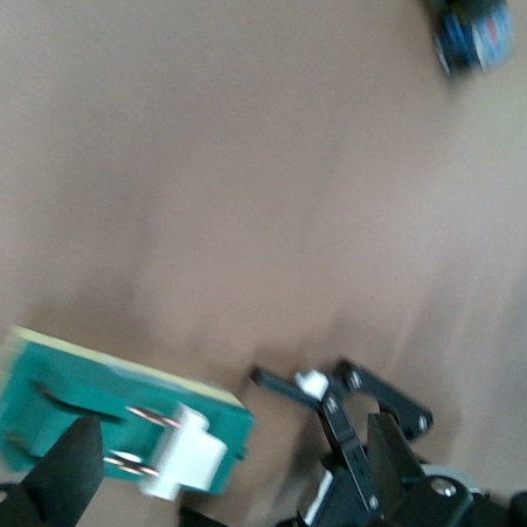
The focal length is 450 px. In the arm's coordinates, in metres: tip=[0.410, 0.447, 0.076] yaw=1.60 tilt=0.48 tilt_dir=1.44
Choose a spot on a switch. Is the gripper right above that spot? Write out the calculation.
Switch: at (112, 425)
Spot straight below the gripper: (171, 347)
Gap right in the image ≈ -0.038 m
Gap up in the image ≈ -0.009 m
Image right, in the arm's axes = (cos(yaw), sin(yaw)) = (cos(1.60), sin(1.60)) = (-0.029, 1.000)
Image up, in the arm's axes = (-sin(yaw), cos(yaw)) = (-1.000, -0.029)
Move = gap right × image right + gap up × image up = -0.038 × (-0.029, 1.000) + (-0.009) × (-1.000, -0.029) = (0.010, -0.038) m
New position = tip + move = (0.410, 0.447) + (0.010, -0.038) = (0.420, 0.409) m
Distance to move = √(0.010² + (-0.038)²) = 0.039 m
Lined up (within 0.02 m)? 0.039 ≥ 0.02, so no
